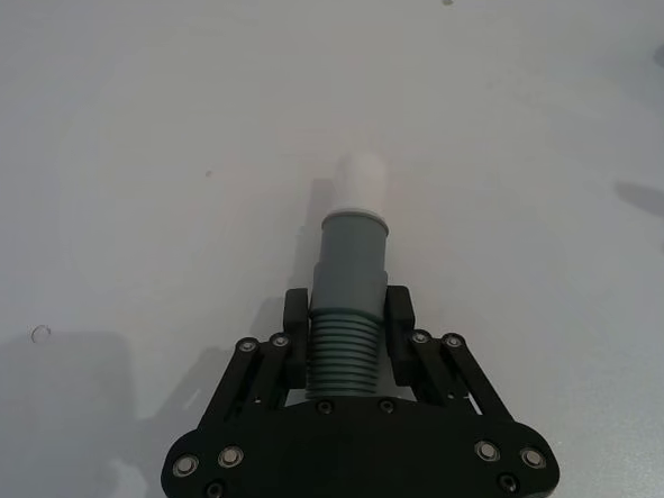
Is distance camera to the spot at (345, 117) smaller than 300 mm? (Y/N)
Y
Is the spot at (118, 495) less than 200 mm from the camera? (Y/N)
Y
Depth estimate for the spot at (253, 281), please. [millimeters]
177
